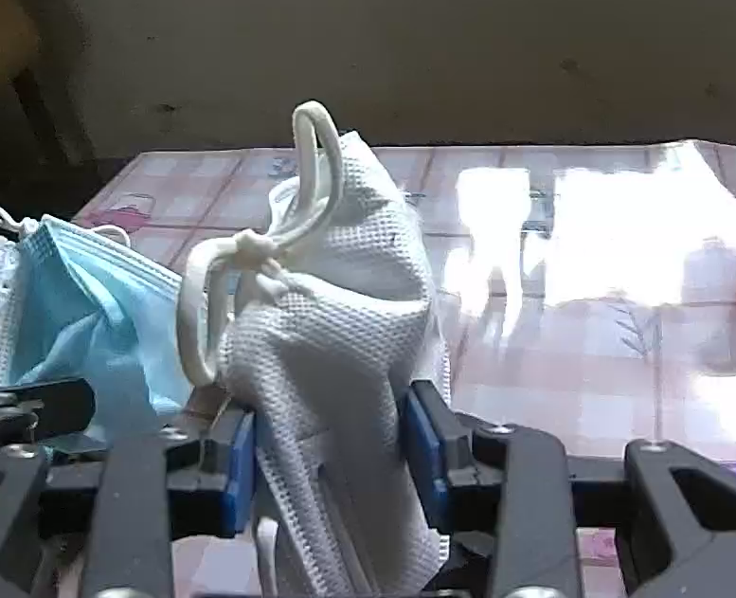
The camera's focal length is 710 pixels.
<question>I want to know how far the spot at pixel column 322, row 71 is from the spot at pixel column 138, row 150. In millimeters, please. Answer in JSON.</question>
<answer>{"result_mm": 496}</answer>
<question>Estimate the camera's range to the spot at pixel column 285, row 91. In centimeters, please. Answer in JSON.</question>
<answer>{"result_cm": 131.3}</answer>
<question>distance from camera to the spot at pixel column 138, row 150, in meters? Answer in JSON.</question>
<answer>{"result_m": 1.497}</answer>
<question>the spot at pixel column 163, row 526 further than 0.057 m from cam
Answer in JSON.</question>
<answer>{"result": true}</answer>
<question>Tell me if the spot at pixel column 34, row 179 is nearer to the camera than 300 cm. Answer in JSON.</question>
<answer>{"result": true}</answer>
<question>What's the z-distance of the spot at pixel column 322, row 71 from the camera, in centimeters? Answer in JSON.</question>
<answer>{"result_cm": 126.5}</answer>
